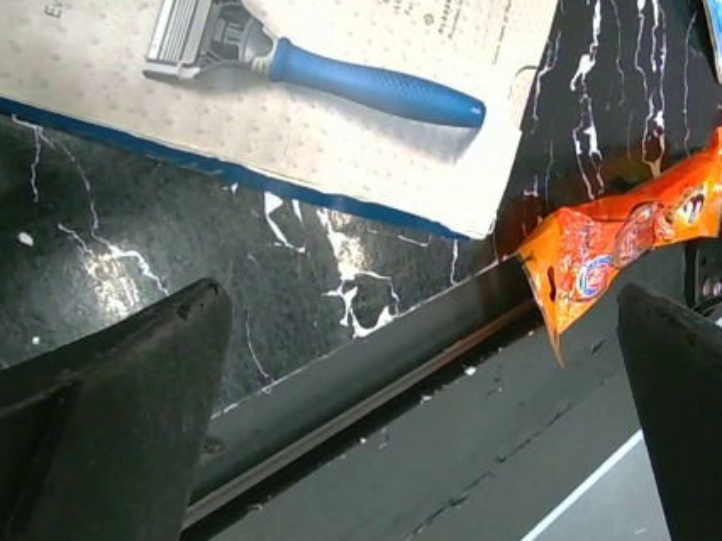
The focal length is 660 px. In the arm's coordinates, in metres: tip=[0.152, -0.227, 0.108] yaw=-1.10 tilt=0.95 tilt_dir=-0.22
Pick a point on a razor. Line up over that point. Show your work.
Razor: at (205, 31)
Going straight down, the gripper lands at: (232, 226)
Error right in the picture ≈ -0.022 m
Error up in the picture ≈ 0.061 m
Picture right, in the arm's axes = (cos(yaw), sin(yaw)) = (cos(-1.10), sin(-1.10)) = (0.454, -0.891)
Picture up, in the arm's axes = (-sin(yaw), cos(yaw)) = (0.891, 0.454)
Move = error right × picture right + error up × picture up = -0.022 × (0.454, -0.891) + 0.061 × (0.891, 0.454) = (0.044, 0.047) m
Goal = tip + move = (0.152, -0.227) + (0.044, 0.047) = (0.196, -0.180) m
Distance to move = √(0.044² + 0.047²) = 0.064 m
Lined up before moving (within 0.02 m)? 0.064 ≥ 0.02, so no
